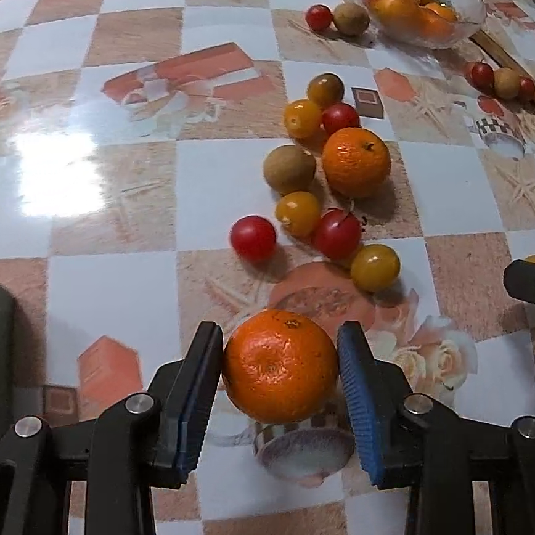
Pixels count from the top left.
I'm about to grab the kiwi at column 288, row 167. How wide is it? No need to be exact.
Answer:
~25 millimetres
